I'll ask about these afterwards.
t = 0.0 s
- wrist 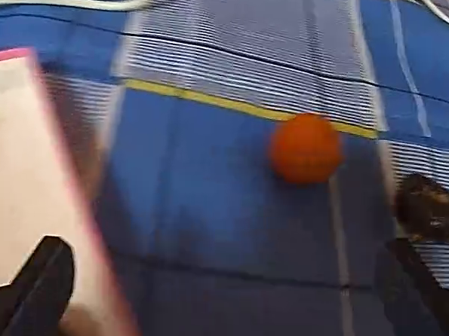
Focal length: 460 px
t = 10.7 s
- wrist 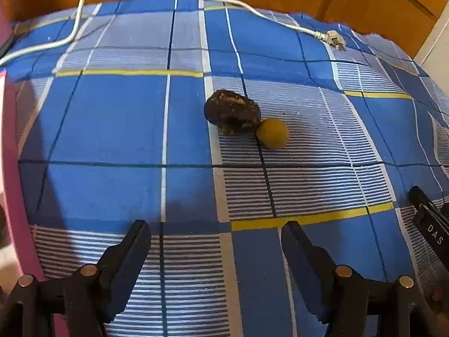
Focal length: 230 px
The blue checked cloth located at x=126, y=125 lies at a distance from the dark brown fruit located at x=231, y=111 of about 8.6 centimetres.
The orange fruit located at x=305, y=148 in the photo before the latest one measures 3.9 centimetres across.
